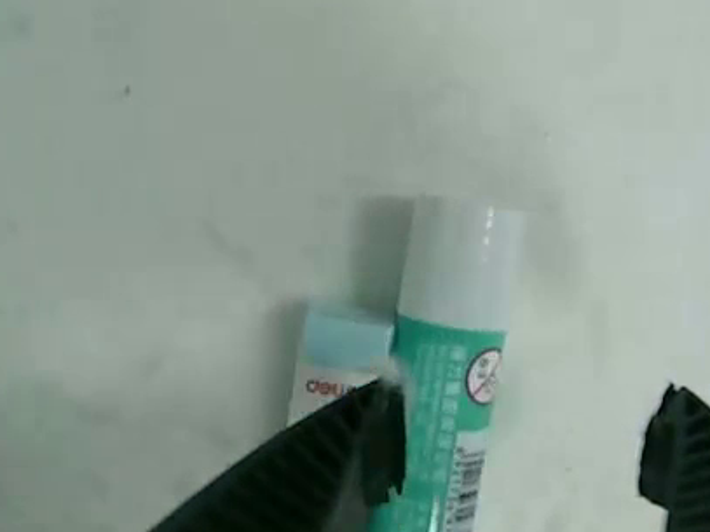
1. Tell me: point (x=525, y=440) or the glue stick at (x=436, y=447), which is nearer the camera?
The glue stick at (x=436, y=447) is in front.
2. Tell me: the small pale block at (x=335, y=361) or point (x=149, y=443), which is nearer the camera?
The small pale block at (x=335, y=361) is in front.
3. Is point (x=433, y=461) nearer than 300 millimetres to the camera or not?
Yep.
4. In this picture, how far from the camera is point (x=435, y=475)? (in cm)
Point (x=435, y=475) sits about 13.4 centimetres away.
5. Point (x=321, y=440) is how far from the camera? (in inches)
I'd estimate 4.6 inches.
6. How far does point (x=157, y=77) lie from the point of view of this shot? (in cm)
Depth: 15.4 centimetres.
